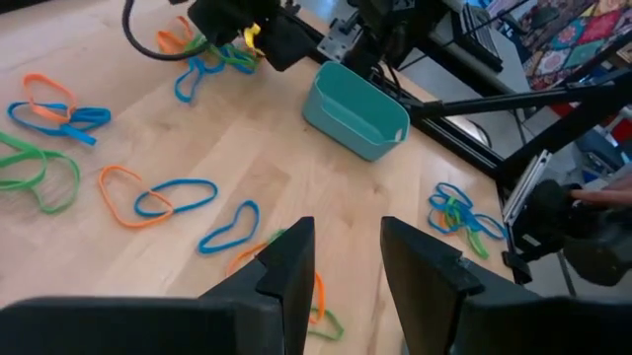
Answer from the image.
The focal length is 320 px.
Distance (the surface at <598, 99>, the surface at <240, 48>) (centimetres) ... 56.6
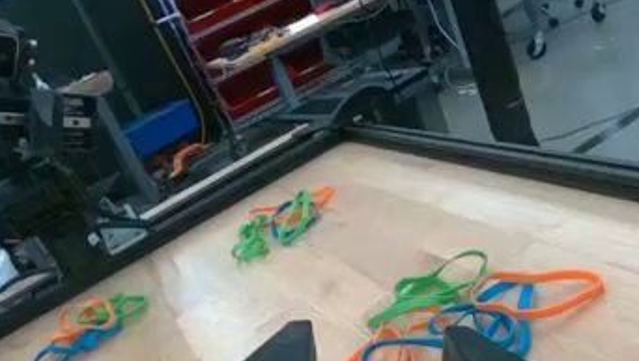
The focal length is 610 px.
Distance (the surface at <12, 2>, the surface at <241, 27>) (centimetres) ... 115.4
